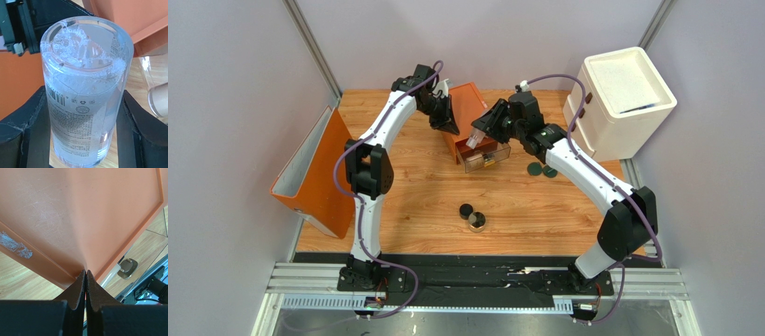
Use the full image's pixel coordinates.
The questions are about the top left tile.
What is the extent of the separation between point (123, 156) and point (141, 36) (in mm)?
142

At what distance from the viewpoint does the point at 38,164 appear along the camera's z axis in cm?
9.1

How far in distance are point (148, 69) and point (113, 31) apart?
29.2cm

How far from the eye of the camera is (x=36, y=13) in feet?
0.728

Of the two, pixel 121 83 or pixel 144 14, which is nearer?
pixel 121 83

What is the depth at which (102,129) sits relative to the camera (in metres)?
0.121

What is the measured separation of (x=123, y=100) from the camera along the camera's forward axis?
122mm

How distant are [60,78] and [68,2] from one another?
5.93 inches

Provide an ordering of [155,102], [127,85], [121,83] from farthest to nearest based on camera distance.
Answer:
[127,85], [155,102], [121,83]

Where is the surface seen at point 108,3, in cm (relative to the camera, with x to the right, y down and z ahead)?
(2.7, -8.9, 24.7)

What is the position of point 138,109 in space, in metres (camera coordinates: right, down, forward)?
(0.026, 0.012, 0.108)

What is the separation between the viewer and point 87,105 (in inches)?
4.07

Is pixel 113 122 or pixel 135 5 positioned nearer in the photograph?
pixel 113 122

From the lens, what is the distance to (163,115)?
0.842 feet

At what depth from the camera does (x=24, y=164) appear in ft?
0.229

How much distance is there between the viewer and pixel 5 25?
0.668 feet

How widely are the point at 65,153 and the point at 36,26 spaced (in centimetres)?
13.3
